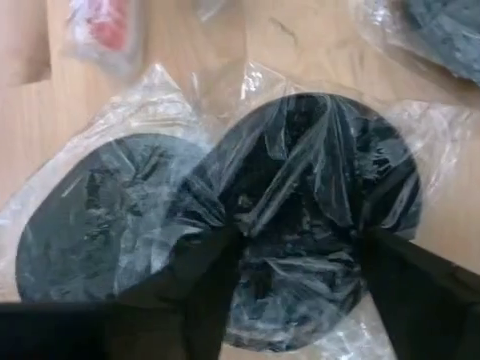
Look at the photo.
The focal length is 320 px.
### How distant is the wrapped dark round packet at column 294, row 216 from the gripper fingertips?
0.7 cm

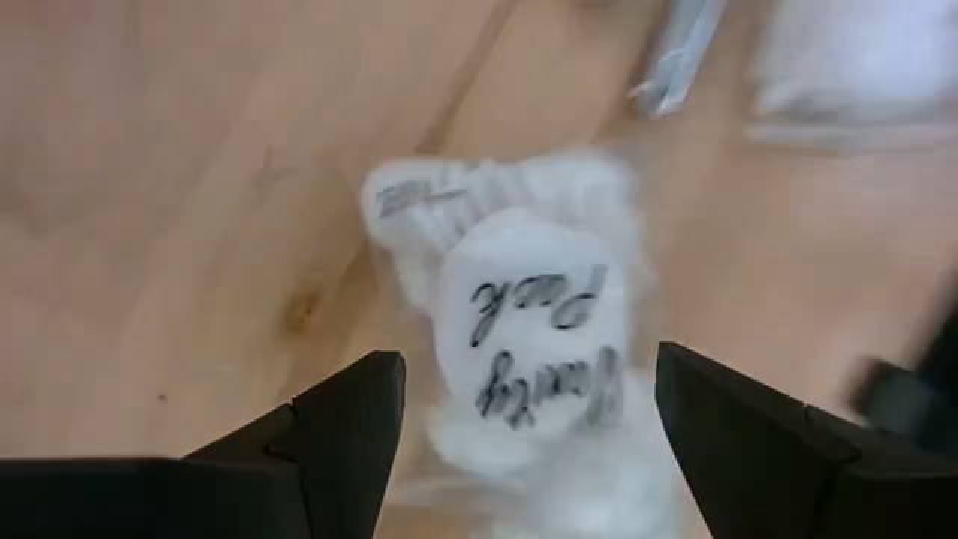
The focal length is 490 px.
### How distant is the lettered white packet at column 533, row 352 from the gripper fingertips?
1.5 cm

